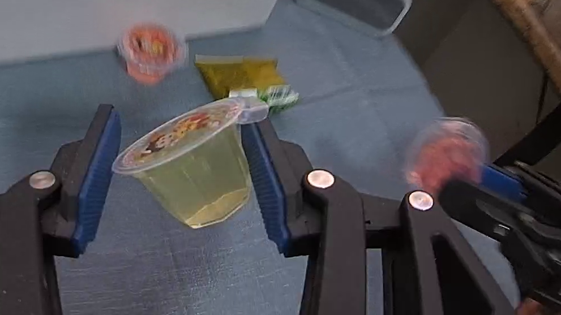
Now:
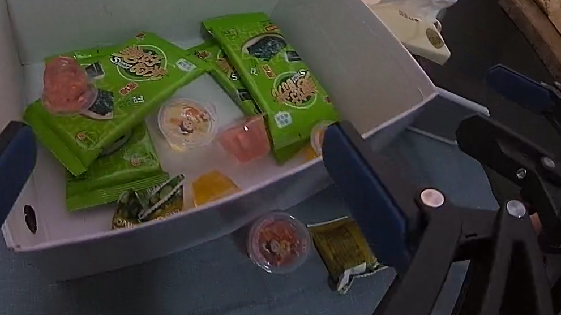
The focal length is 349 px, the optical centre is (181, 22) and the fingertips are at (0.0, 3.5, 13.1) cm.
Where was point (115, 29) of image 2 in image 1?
out of view
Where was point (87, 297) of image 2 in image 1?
out of view
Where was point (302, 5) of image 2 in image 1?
out of view
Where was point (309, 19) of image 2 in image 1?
out of view
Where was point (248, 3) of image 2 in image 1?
out of view
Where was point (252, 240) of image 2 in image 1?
[124, 36]
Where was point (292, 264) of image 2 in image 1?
[164, 66]
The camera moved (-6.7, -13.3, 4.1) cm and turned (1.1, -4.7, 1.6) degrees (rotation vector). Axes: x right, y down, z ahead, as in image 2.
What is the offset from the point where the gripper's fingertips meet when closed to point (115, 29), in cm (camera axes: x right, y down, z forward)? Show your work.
Same point in image 1: out of view, so can't triangulate
Depth ≈ 32.1 cm
Right of the camera = (x − centre x) × depth ÷ focal length = (115 − 181) × 32.1 ÷ 349 = -6.1 cm
Down from the camera = (y − centre y) × depth ÷ focal length = (29 − 22) × 32.1 ÷ 349 = 0.6 cm
Offset = (right, down, depth) − fingertips = (-6.1, 0.6, 32.1) − (0.0, 3.5, 13.1) = (-6.1, -2.9, 19.0) cm
Between the fingers? no
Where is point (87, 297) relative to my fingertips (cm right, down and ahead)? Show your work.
Same point in image 1: out of view, so can't triangulate
Depth ≈ 17.5 cm
Right of the camera ≈ -6.4 cm
Down from the camera ≈ 18.6 cm
Offset = (right, down, depth) − fingertips = (-6.4, 18.6, 17.5) − (0.0, 3.5, 13.1) = (-6.4, 15.1, 4.4) cm
Between the fingers? no
